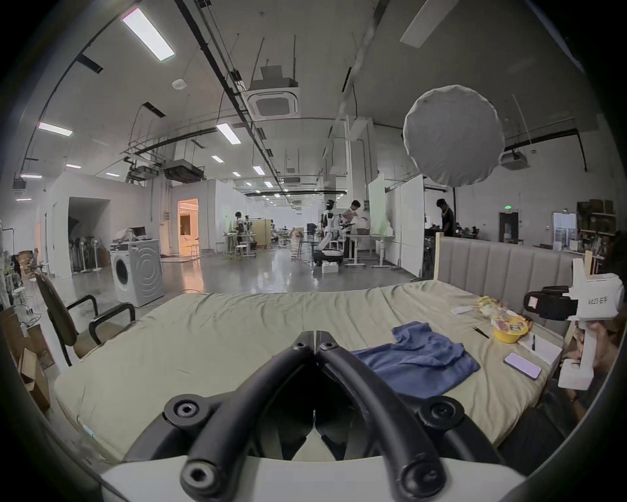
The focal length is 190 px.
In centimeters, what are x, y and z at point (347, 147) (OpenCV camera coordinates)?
(122.4, -379.3, 603.0)

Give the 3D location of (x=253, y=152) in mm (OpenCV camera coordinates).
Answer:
(-2471, -4078, 6668)

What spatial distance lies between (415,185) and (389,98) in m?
4.016

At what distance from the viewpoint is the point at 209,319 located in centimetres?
77.7

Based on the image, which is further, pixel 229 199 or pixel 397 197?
pixel 229 199

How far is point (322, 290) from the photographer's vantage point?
276.5cm

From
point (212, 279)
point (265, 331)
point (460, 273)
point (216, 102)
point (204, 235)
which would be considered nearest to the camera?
point (265, 331)

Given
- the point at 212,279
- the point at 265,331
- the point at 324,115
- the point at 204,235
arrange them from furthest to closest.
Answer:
the point at 204,235
the point at 324,115
the point at 212,279
the point at 265,331

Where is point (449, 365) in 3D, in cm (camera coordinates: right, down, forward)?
(41.6, 34.9, 40.1)

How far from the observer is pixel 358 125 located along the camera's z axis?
3845 millimetres

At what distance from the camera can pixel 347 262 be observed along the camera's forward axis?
4435mm

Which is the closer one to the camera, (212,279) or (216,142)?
(212,279)

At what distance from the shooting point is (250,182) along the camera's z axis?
736.1cm

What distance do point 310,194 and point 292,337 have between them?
7316 millimetres

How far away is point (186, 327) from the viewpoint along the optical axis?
2.201ft

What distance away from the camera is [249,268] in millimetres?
4405

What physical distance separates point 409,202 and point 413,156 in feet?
7.105

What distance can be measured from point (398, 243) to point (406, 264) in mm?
576

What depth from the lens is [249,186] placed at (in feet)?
24.240

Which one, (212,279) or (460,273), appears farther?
(212,279)

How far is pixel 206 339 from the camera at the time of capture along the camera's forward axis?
60.8 cm

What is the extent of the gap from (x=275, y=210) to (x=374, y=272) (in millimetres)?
5073

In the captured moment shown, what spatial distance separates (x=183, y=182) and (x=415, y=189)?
7.812 meters
